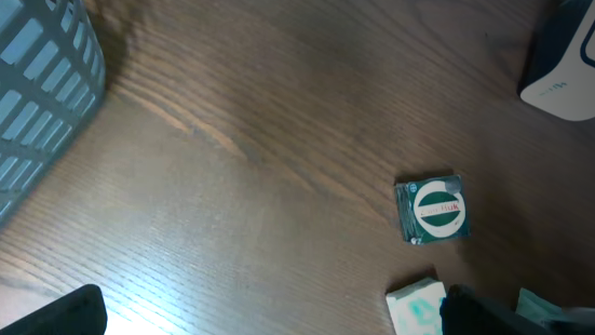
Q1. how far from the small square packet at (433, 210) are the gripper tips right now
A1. 29.9 centimetres

